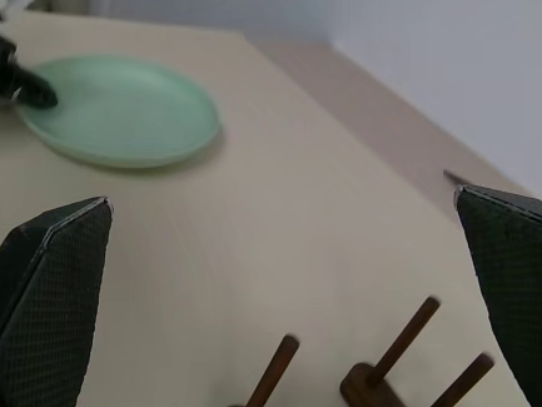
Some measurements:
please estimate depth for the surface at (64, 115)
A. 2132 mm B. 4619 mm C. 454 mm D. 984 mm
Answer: C
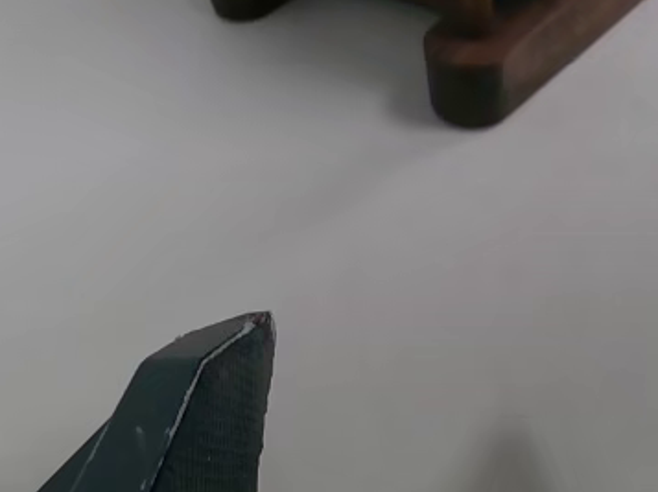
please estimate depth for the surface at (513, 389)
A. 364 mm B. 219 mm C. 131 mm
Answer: C
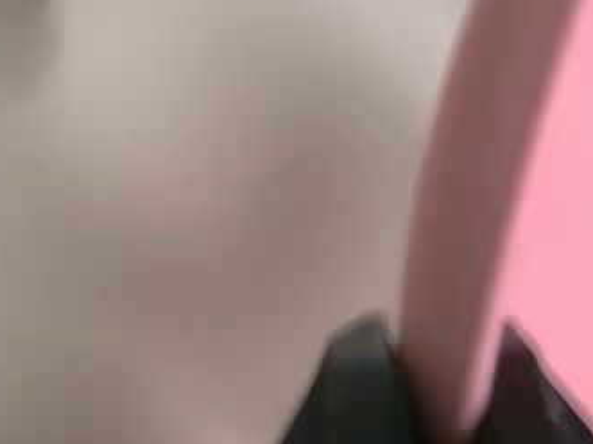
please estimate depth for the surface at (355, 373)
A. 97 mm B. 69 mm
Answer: B
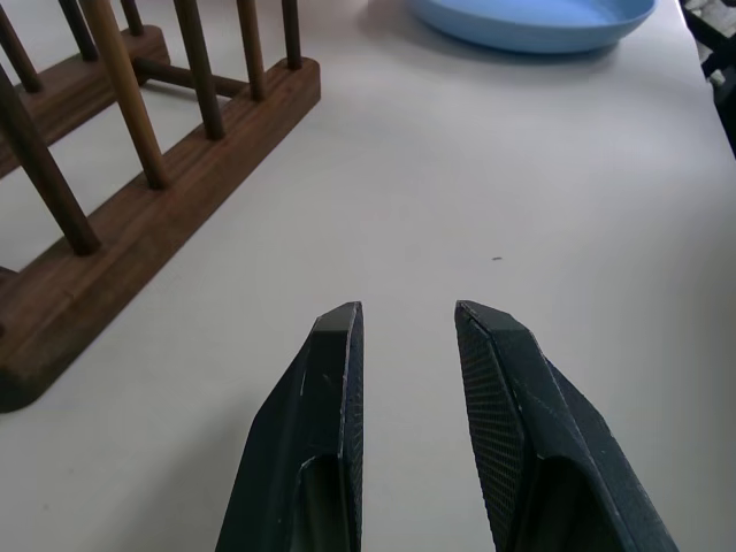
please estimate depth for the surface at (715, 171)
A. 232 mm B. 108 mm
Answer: A
